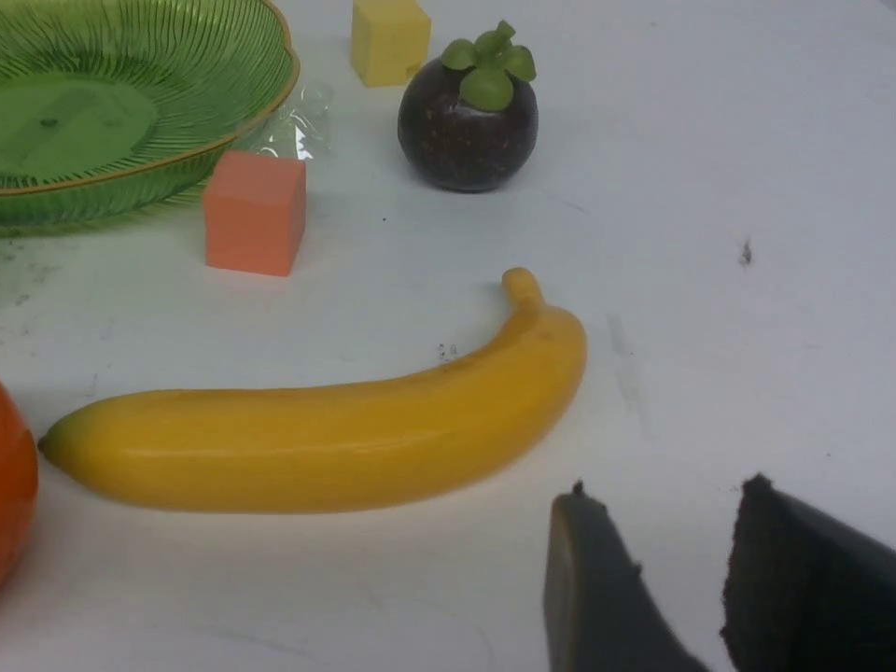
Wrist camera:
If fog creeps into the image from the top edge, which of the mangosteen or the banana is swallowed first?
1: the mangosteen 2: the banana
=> 1
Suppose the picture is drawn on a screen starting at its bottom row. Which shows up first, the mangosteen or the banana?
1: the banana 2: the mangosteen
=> 1
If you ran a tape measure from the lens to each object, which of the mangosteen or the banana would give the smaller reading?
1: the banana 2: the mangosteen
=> 1
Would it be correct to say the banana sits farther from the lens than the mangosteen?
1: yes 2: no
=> 2
